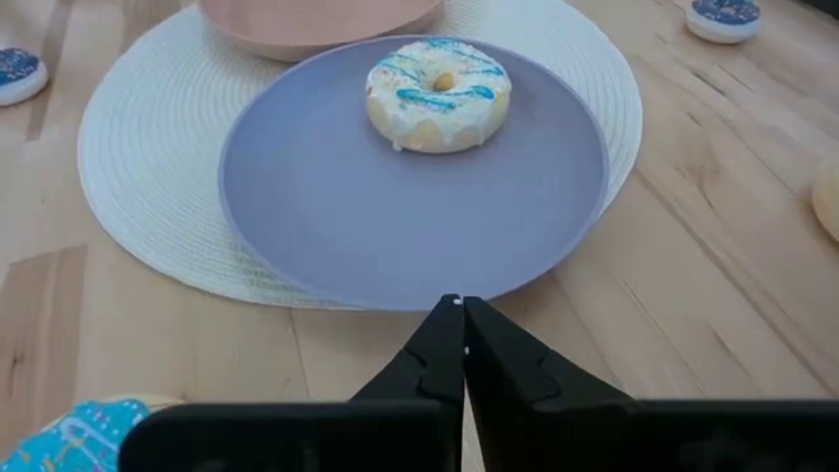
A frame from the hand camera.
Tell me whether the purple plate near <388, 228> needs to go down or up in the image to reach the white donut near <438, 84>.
up
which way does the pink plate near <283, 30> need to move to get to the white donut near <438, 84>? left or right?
right
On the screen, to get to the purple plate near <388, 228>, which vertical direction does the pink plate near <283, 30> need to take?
down
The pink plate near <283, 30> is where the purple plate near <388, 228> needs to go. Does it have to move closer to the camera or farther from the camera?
farther
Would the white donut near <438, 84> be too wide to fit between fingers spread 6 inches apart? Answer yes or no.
no
